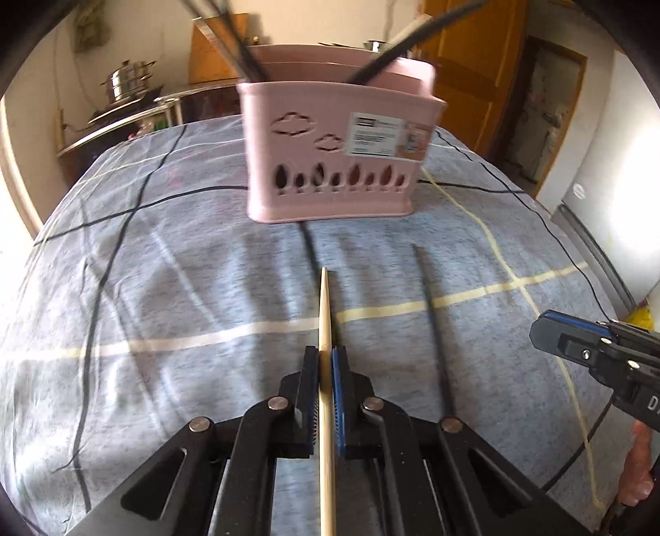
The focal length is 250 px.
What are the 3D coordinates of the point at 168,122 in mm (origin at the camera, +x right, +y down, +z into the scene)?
(-702, -734, 770)

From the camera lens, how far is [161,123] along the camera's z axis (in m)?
0.793

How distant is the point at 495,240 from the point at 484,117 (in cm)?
168.0

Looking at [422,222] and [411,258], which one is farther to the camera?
[422,222]

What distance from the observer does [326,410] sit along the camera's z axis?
10.7cm

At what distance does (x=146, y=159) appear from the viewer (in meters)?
0.273

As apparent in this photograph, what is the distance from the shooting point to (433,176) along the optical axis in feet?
0.902

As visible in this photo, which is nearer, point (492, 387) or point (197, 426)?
point (197, 426)

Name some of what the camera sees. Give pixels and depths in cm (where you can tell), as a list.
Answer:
- black chopstick (433, 322): 14.7 cm
- pink utensil basket (330, 173): 17.5 cm
- light wooden chopstick (324, 313): 14.2 cm
- steel pot (127, 83)

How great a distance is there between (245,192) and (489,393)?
250 millimetres

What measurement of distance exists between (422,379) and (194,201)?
0.230m

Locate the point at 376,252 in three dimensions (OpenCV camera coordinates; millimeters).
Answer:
(36, -26, 179)

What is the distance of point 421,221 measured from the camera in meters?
0.208

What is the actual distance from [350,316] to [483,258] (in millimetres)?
135

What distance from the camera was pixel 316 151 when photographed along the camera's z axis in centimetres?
15.7

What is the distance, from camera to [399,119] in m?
0.144

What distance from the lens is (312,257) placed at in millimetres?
170

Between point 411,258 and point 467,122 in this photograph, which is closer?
point 411,258
